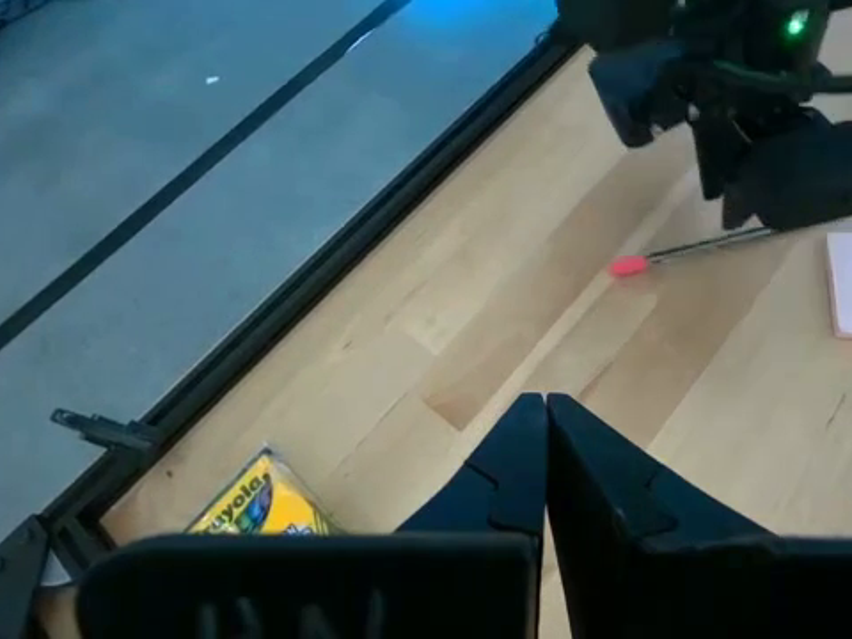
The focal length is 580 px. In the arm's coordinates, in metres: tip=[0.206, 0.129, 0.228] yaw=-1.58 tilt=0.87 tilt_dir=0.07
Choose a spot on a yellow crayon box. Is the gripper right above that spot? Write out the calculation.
Yellow crayon box: at (263, 506)
Where the gripper would land: (551, 573)
Gap right in the picture ~ -0.160 m
Gap up in the picture ~ 0.033 m
Picture right, in the arm's axes = (cos(yaw), sin(yaw)) = (cos(-1.58), sin(-1.58)) = (-0.009, -1.000)
Picture up, in the arm's axes = (-sin(yaw), cos(yaw)) = (1.000, -0.009)
Move = gap right * picture right + gap up * picture up = -0.160 * (-0.009, -1.000) + 0.033 * (1.000, -0.009) = (0.034, 0.160) m
Target = tip + move = (0.206, 0.129) + (0.034, 0.160) = (0.240, 0.289) m
Distance to move = sqrt(0.034**2 + 0.160**2) = 0.164 m
Lined up (within 0.02 m)? 0.164 >= 0.02, so no
